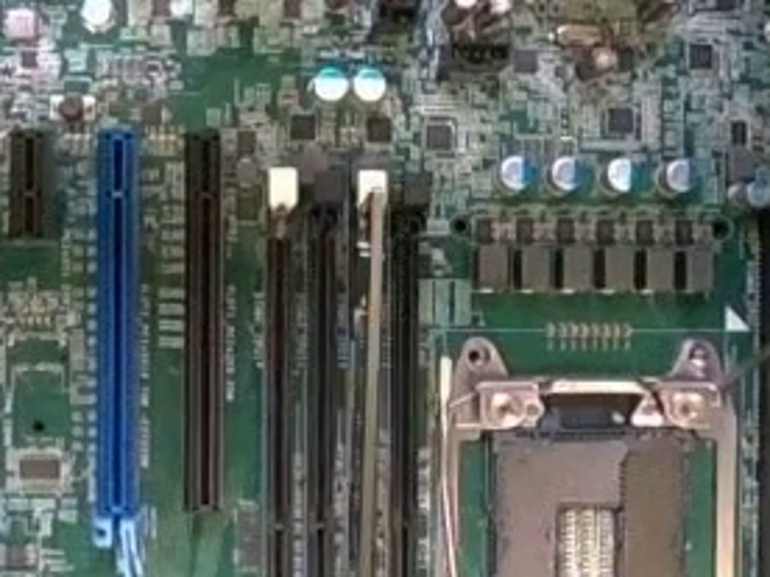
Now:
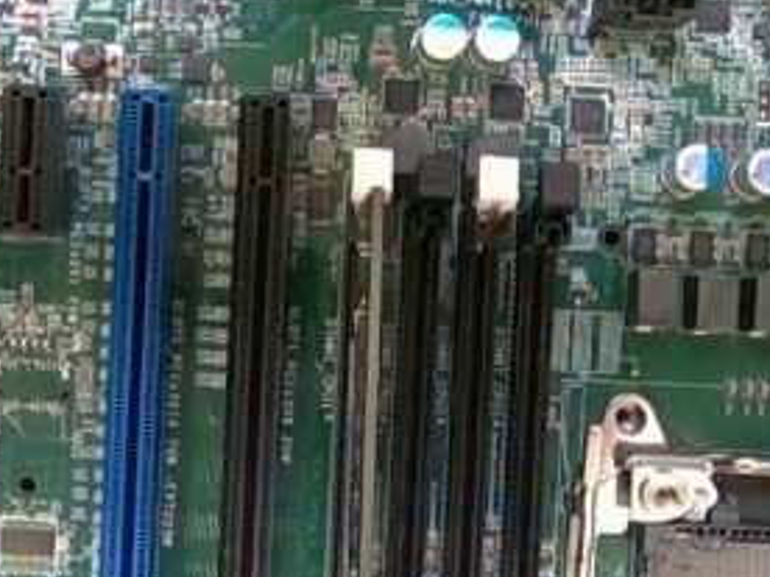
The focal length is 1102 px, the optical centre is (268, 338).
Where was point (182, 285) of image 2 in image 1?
[147, 273]
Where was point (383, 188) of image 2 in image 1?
[292, 195]
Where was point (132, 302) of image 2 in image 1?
[112, 287]
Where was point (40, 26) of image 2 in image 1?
[32, 84]
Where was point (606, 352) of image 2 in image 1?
[460, 309]
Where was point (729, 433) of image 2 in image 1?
[550, 363]
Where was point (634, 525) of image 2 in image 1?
[485, 433]
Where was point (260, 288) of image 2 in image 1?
[206, 273]
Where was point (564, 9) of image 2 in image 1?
[418, 60]
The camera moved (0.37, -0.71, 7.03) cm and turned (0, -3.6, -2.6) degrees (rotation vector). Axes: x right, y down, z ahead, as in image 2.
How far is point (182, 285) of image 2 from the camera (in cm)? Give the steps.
Same point in image 1: (147, 273)
Lens distortion: small
Without the rotation = (147, 273) rotated by (0, 3.6, 2.6) degrees = (220, 269)
Parallax in x = 220 - 182 = 38 px
Pixels from centre = 220 - 268 = -48 px
Depth = (focal length * move right - pixels from centre * move ahead) / parallax = (1102 * 0.37 - (-48) * 7.03) / 38 = (407.74 - (-337.44)) / 38 = 745.18 / 38 = 19.6 cm
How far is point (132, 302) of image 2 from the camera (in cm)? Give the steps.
Same point in image 1: (112, 287)
Lens distortion: small
Without the rotation = (112, 287) rotated by (0, 3.6, 2.6) degrees = (185, 282)
Parallax in x = 185 - 132 = 53 px
Pixels from centre = 185 - 268 = -83 px
Depth = (focal length * move right - pixels from centre * move ahead) / parallax = (1102 * 0.37 - (-83) * 7.03) / 53 = (407.74 - (-583.49)) / 53 = 991.23 / 53 = 18.7 cm
